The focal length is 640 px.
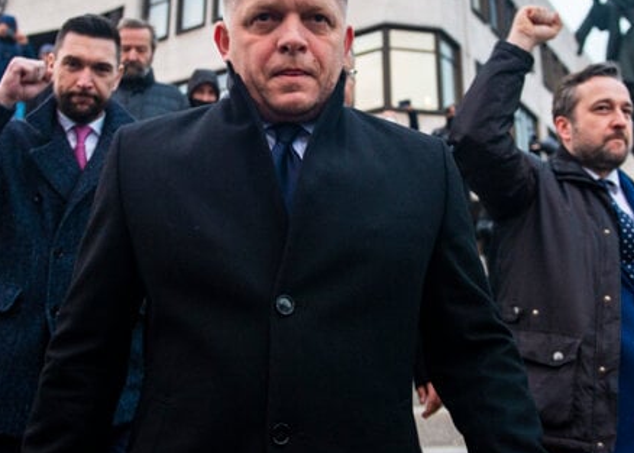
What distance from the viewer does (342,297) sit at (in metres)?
1.37

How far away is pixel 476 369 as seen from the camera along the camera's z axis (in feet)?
4.89

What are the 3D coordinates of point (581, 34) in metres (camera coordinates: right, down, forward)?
(3.18, -2.31, 7.48)

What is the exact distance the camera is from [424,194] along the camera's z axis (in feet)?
5.02

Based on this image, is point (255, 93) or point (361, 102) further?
point (361, 102)

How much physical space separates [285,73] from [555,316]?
1.45 meters

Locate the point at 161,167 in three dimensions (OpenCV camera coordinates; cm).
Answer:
(-36, -14, 149)

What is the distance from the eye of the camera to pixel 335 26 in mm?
1603

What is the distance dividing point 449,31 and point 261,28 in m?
16.8

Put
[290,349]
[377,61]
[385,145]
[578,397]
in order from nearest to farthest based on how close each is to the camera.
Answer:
1. [290,349]
2. [385,145]
3. [578,397]
4. [377,61]

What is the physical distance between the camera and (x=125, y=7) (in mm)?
22203

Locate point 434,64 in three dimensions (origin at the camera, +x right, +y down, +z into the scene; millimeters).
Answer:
(3141, -4317, 16808)

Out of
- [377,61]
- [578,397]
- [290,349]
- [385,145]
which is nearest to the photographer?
[290,349]

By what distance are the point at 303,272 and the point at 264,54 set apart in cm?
56

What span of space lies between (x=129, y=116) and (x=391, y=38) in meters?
14.8

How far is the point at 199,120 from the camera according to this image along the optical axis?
160cm

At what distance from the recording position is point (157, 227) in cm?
143

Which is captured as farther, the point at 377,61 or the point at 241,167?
the point at 377,61

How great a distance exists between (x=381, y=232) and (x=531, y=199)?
1.46 m

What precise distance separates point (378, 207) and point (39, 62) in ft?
5.07

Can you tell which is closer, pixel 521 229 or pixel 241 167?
pixel 241 167

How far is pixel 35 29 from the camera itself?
24160 mm

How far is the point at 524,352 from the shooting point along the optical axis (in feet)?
7.72
